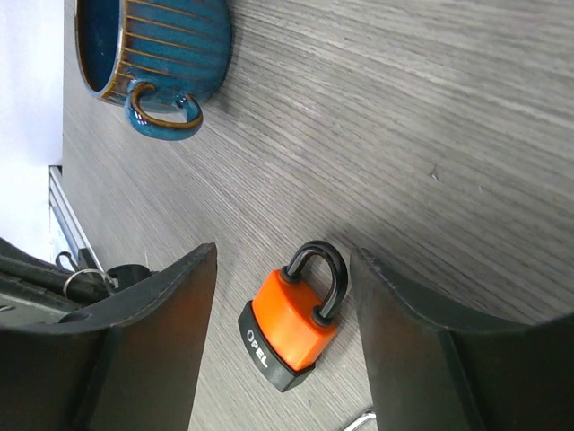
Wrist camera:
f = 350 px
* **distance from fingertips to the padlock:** 0.035 m
